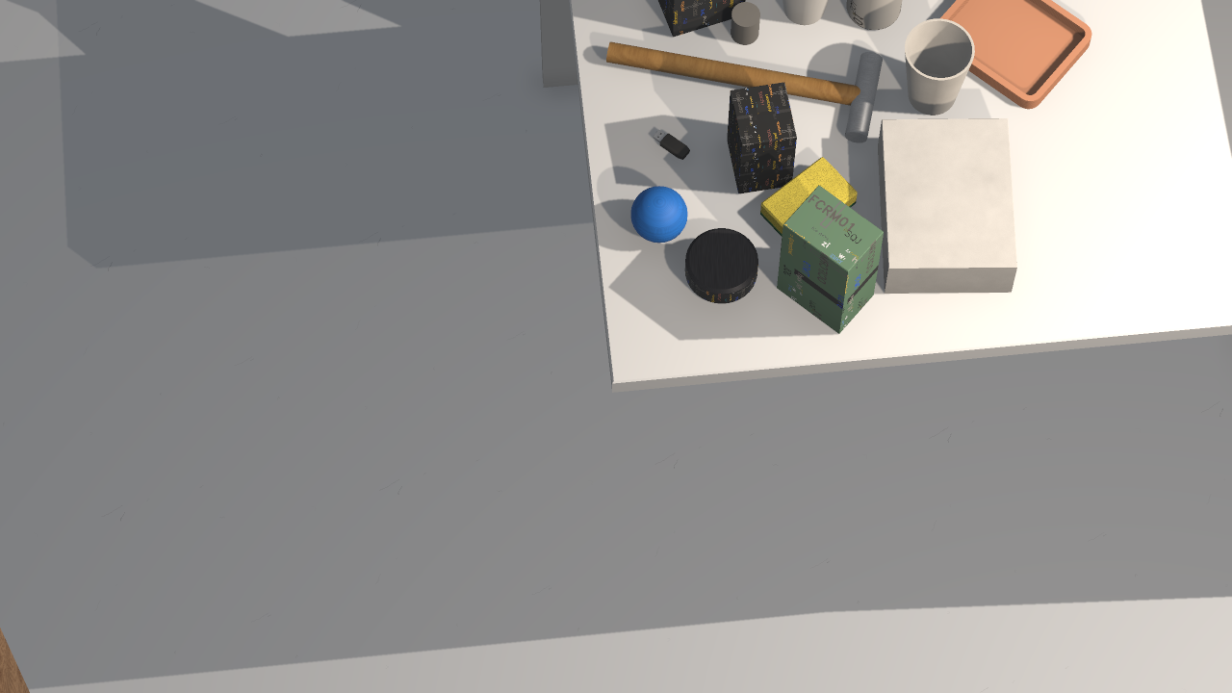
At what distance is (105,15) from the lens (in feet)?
17.79

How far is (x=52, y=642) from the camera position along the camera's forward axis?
501.3cm

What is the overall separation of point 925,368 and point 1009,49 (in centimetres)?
94.7

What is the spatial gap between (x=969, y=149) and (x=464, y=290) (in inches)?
48.40

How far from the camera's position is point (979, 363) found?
5.19 m

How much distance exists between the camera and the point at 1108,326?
4.18 m

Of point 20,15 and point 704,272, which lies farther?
point 20,15

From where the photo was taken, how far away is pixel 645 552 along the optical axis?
16.632ft

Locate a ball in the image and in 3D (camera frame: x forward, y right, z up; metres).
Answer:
[658, 214], at (4.166, 0.050, 0.154)

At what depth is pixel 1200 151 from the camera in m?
4.27

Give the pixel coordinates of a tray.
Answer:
[1021,44]

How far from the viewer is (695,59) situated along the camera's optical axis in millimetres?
4294

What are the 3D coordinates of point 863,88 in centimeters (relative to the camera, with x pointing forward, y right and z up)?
(427.6, 29.5, 30.8)

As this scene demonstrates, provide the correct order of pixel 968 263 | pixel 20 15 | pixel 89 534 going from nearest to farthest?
pixel 968 263
pixel 89 534
pixel 20 15

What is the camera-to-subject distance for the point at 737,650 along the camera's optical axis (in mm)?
5010

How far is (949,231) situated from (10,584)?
1599mm

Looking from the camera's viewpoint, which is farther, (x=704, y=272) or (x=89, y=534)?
(x=89, y=534)

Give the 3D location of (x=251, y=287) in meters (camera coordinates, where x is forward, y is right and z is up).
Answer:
(5.238, -0.532, 0.086)

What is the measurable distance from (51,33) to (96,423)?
0.65 m
